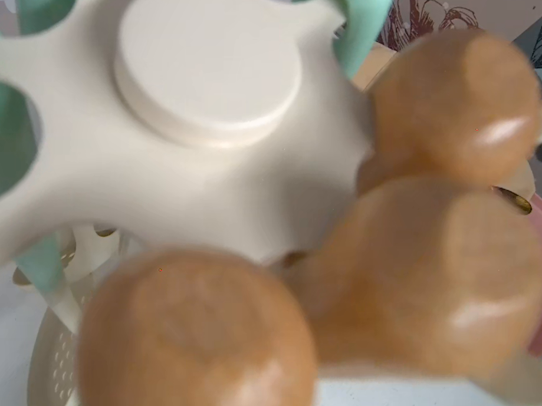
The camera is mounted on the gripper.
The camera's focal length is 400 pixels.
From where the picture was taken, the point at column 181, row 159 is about 7.0 centimetres away.
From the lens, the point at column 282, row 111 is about 7.4 centimetres away.
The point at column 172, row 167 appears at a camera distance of 6.9 centimetres.
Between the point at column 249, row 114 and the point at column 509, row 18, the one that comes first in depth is the point at column 249, row 114.
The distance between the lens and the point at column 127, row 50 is 6.7 centimetres.
